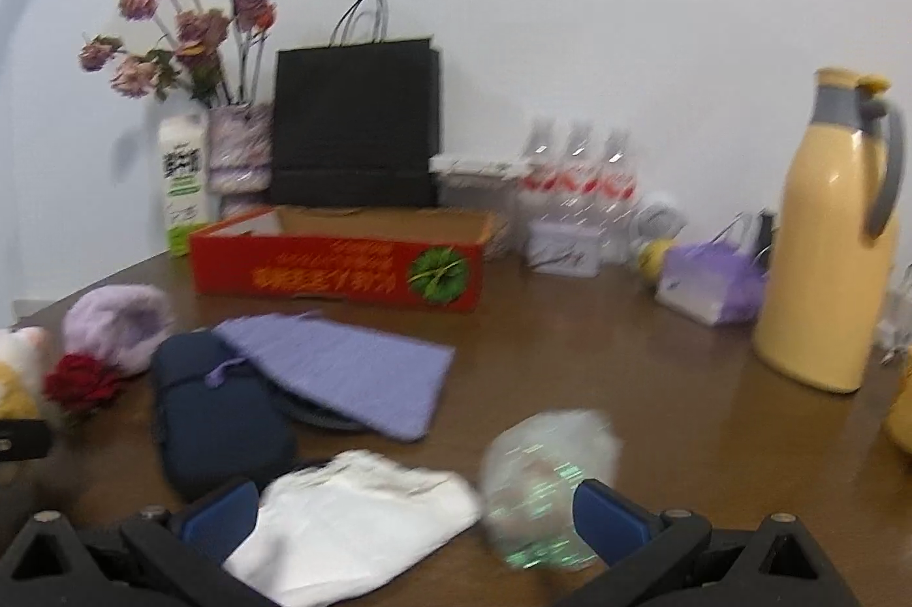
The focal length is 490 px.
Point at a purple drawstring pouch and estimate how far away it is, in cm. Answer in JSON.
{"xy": [384, 381], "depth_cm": 30.5}
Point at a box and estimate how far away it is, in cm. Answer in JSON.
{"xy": [407, 257], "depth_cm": 46.2}
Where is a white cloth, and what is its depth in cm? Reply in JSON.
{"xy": [337, 529], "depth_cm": 19.9}
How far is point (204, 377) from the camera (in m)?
0.258
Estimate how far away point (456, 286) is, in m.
0.468
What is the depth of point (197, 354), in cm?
28.0
